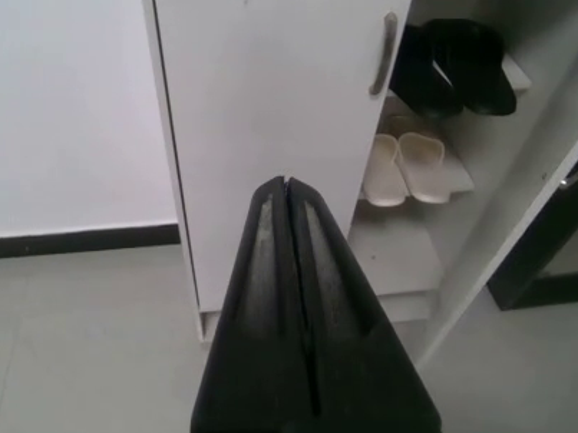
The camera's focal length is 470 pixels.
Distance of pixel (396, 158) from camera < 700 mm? No.
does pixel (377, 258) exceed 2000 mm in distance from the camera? No.
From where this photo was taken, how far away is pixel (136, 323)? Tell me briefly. Roughly 1152 mm.
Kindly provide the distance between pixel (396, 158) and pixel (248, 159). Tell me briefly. Around 411 mm.
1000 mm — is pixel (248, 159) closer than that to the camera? Yes.
